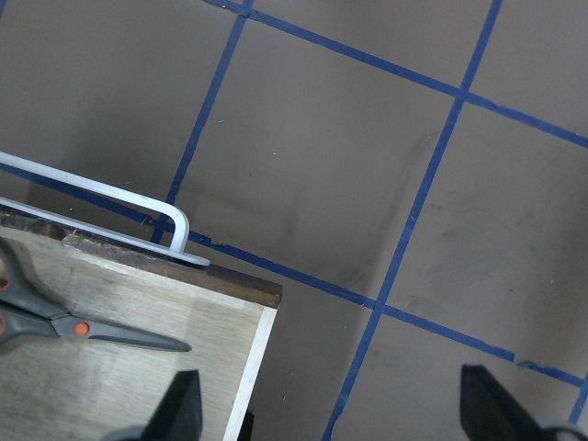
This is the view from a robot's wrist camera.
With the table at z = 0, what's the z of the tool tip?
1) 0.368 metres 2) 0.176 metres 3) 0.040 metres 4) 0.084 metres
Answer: 2
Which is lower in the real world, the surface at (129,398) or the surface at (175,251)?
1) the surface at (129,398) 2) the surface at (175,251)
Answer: 1
